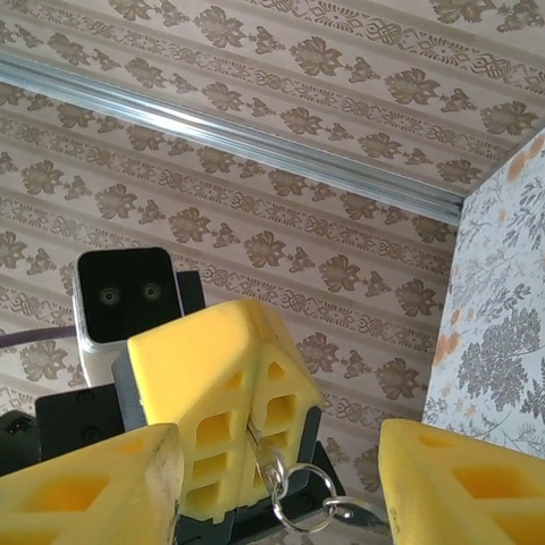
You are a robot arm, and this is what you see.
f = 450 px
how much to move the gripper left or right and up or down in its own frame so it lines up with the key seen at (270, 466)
left by 2 mm, then down by 30 mm
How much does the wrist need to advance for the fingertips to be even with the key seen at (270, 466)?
20 mm
